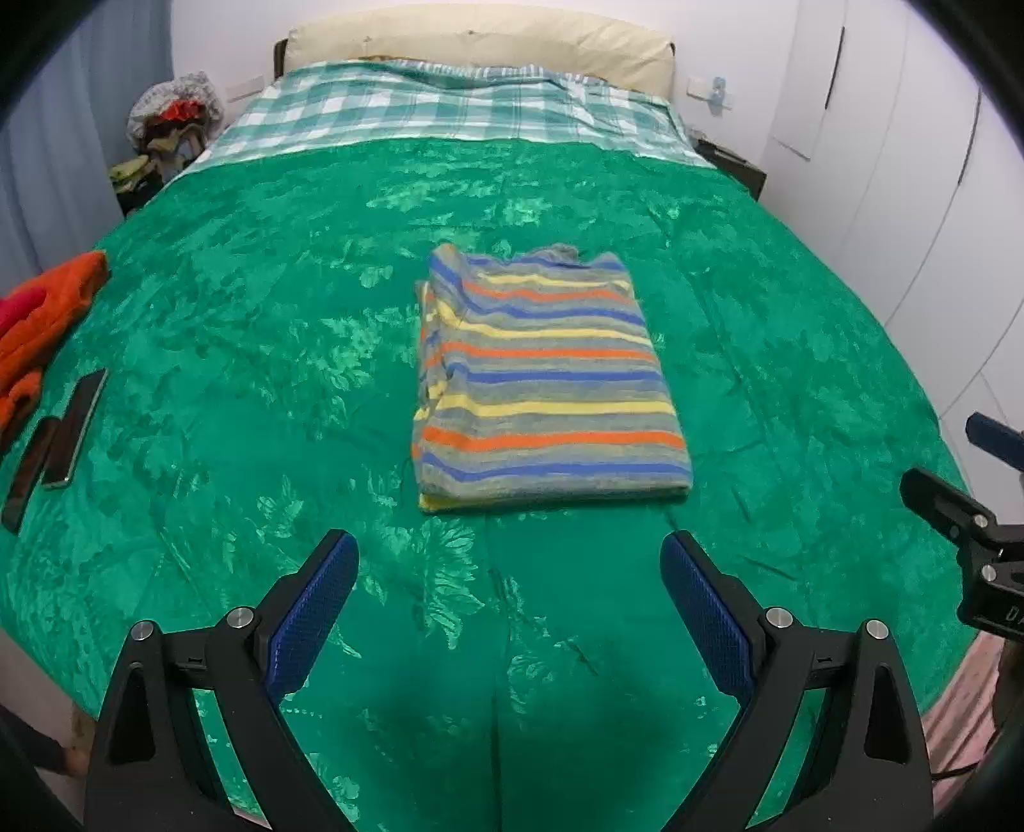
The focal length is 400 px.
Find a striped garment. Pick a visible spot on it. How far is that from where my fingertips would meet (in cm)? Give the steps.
Where the fingertips would meet: pixel (505, 526), depth ≈ 13.1 cm
Striped garment: pixel (544, 378), depth ≈ 27.8 cm
Forward = object depth - fingertip depth = 27.8 - 13.1 = 14.7 cm
Right of the fingertips ≈ 2.8 cm
Down from the fingertips ≈ -6.7 cm
Total distance = √(forward² + right² + down²) = √(14.7² + 2.8² + (-6.7)²) = 16.4 cm
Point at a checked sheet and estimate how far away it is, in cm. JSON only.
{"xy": [447, 108], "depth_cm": 94.1}
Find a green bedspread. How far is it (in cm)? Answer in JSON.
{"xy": [255, 288], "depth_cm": 35.6}
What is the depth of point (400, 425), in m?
0.266
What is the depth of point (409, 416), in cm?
27.1
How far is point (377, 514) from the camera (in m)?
0.225
